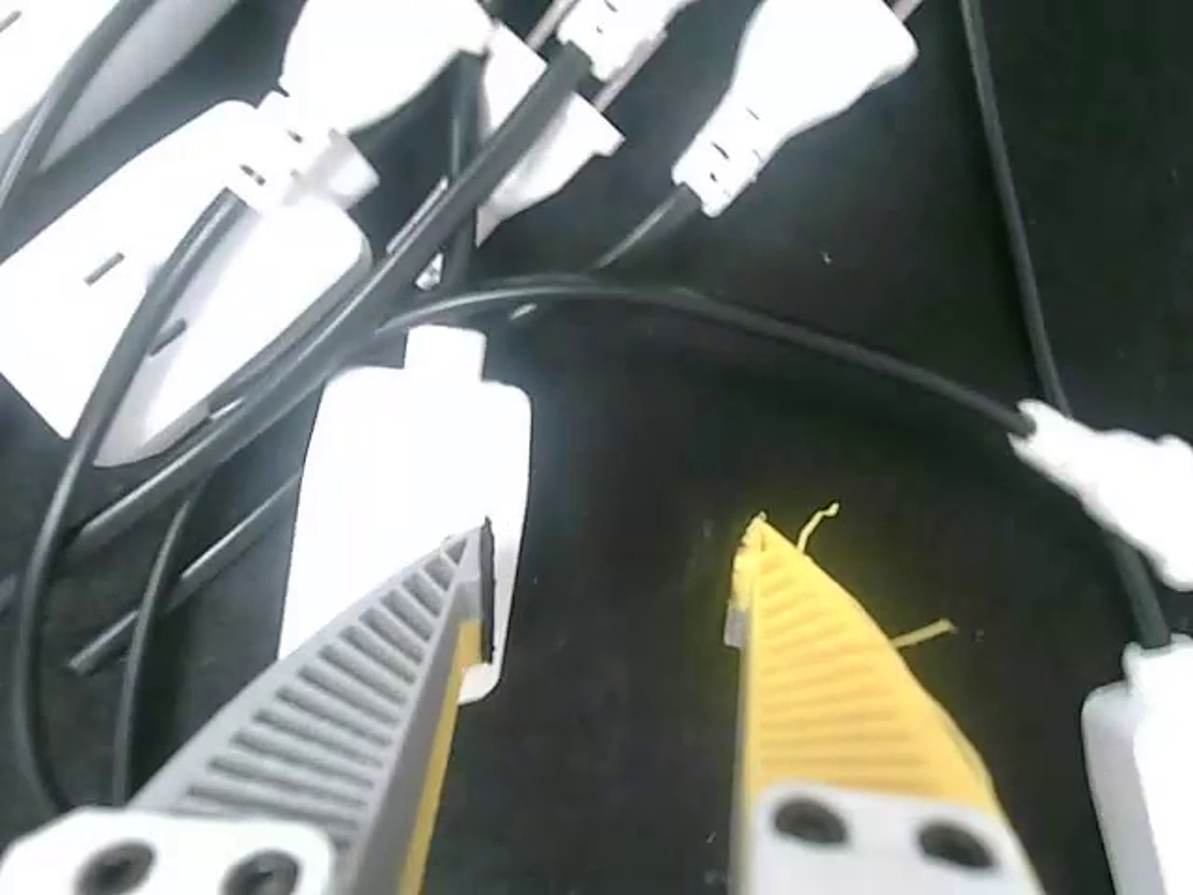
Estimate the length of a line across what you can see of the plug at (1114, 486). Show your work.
True size ≈ 1.5 cm
Endpoints: (1091, 514), (1154, 440)
Size in the image = √((1154 - 1091)² + (514 - 440)²) = 97 px
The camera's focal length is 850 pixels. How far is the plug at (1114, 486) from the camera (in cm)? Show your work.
Depth = focal length · true size / size in the image = 850 · 1.5 / 97 = 13.1 cm
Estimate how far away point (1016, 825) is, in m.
0.166
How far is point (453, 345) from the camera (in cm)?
12.4
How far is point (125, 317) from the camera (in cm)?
11.5
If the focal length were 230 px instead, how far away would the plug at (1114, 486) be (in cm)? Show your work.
Depth = focal length · true size / size in the image = 230 · 1.5 / 97 = 3.6 cm
